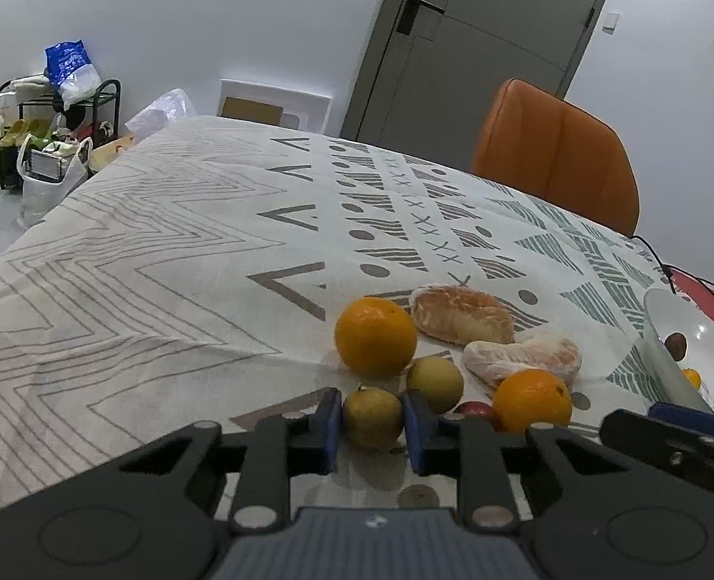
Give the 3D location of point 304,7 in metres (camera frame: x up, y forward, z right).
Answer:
(1.079, 1.259, -0.214)

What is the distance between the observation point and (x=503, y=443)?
92 mm

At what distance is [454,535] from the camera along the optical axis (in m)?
0.05

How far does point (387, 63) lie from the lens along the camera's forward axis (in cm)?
141.9

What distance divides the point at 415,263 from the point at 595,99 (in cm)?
156.2

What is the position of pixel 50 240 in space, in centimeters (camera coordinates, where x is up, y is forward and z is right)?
(3.1, 19.1, -18.6)

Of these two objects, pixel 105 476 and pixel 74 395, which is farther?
pixel 74 395

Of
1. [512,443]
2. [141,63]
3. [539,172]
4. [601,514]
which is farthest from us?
[141,63]

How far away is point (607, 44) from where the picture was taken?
3.935 feet

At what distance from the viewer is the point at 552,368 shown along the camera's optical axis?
0.668 feet

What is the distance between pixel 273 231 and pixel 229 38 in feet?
4.86

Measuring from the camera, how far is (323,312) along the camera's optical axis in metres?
0.21

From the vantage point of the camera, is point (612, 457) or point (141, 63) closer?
point (612, 457)

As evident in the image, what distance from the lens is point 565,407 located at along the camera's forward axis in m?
0.16

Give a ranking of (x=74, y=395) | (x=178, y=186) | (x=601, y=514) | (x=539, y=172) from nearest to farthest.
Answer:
(x=601, y=514), (x=74, y=395), (x=178, y=186), (x=539, y=172)

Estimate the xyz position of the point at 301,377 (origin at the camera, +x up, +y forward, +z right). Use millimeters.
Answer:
(-39, 176, -25)

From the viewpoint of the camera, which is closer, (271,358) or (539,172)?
(271,358)

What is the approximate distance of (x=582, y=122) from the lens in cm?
74.4

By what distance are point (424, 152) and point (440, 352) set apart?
1590mm

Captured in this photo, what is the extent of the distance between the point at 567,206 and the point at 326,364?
0.81 meters

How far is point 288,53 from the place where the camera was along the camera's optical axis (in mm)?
1374

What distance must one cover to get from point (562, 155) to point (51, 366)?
2.963ft

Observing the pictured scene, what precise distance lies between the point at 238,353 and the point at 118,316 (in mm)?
63
